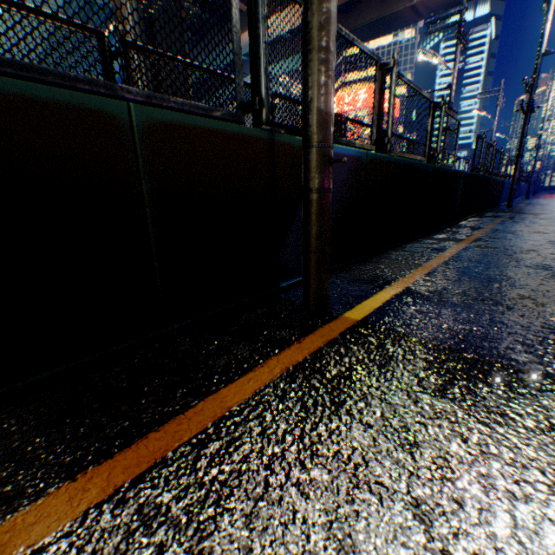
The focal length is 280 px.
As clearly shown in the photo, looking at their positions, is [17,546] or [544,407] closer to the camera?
[17,546]

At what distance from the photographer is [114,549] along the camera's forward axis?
711 millimetres

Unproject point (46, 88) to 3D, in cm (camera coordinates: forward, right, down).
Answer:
(125, -104, -85)

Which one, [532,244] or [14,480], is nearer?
[14,480]

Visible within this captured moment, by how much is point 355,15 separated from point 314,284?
27399 millimetres

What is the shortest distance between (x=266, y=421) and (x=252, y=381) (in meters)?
0.25

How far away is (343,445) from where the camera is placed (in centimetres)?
99

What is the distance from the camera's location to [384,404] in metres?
1.17

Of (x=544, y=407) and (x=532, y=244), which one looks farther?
(x=532, y=244)

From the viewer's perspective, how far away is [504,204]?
15.4m

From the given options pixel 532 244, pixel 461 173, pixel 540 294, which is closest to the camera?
pixel 540 294

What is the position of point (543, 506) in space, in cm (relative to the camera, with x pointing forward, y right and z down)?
(78, 75, 64)

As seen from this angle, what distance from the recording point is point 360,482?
86 centimetres

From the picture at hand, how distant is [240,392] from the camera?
1269 mm

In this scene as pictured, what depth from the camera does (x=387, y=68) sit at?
3.73 metres

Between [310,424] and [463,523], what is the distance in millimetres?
509

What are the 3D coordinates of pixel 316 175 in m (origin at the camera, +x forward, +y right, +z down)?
(1.83, 0.25, -0.67)

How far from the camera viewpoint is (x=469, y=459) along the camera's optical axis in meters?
0.92

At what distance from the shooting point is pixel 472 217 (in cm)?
890

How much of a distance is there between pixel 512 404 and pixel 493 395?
6cm

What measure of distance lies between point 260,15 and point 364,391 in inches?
104

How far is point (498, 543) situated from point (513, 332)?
4.65 ft

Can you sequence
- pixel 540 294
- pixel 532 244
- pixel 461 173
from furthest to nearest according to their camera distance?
pixel 461 173 → pixel 532 244 → pixel 540 294
